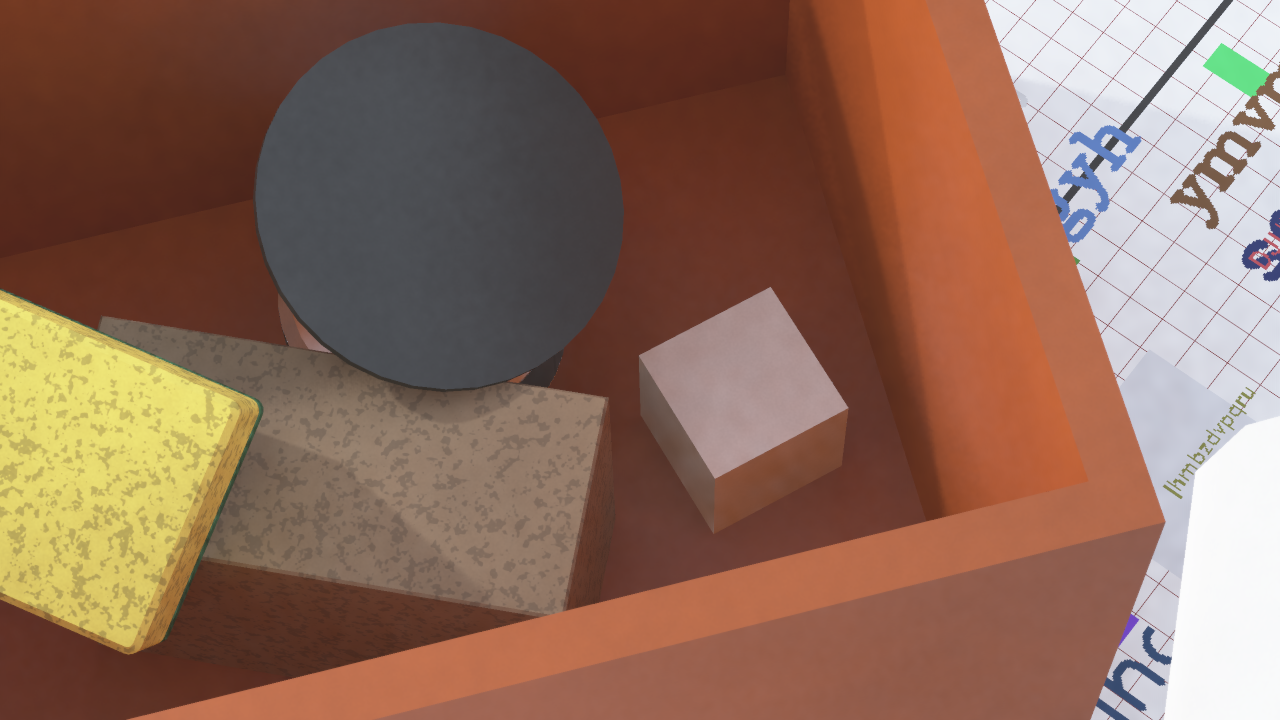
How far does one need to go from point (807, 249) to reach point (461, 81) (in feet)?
0.507

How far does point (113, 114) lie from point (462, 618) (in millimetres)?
190

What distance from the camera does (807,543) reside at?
0.951m

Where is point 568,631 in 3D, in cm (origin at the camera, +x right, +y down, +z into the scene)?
(-1.6, 6.0, 71.2)

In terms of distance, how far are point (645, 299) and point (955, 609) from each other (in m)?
0.266

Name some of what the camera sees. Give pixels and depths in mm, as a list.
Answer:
- coaster (438, 207): 872 mm

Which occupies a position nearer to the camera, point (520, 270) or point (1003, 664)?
point (1003, 664)

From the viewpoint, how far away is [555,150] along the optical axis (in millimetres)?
885

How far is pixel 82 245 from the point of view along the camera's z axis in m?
0.994

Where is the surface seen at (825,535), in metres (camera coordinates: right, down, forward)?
(0.055, 0.052, 0.952)

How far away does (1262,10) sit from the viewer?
40.40 inches

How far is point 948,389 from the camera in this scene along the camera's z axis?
0.868 m

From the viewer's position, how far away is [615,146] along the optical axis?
1006 mm

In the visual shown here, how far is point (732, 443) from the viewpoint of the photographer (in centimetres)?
91.7

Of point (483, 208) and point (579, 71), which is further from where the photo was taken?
point (579, 71)

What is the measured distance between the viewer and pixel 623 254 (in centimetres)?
99.1

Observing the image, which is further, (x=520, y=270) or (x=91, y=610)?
(x=520, y=270)

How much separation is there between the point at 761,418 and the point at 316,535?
0.140 m
